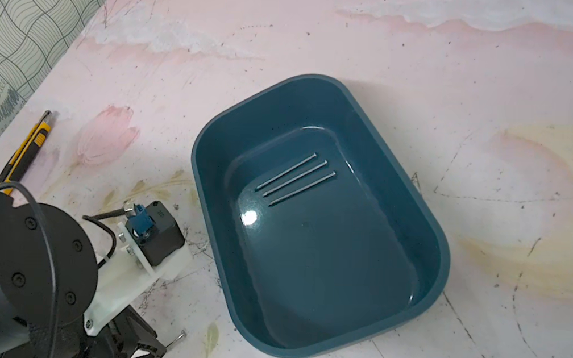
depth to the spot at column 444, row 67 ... 46.1 cm
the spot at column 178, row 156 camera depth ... 48.0 cm
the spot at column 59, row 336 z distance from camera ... 19.7 cm
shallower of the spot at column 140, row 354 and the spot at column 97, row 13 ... the spot at column 140, row 354
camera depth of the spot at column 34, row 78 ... 68.7 cm
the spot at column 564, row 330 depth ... 31.4 cm
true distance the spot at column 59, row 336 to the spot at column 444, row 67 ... 43.9 cm
